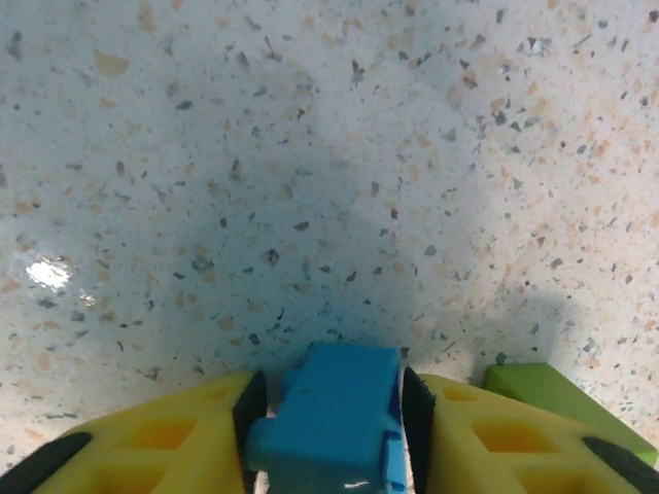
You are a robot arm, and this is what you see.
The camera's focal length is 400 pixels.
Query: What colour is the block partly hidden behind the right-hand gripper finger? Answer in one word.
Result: Green
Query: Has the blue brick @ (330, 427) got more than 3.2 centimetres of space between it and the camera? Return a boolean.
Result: True
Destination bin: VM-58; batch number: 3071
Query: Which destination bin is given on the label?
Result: The destination bin is VM-58.
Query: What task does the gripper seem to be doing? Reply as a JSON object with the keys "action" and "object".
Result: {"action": "grasping", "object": "blue block"}
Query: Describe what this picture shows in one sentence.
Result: Two yellow gripper fingers with black parts hold a blue block above a pale speckled surface, with a green block partly visible at the right.
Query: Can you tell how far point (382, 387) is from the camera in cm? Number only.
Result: 7.9
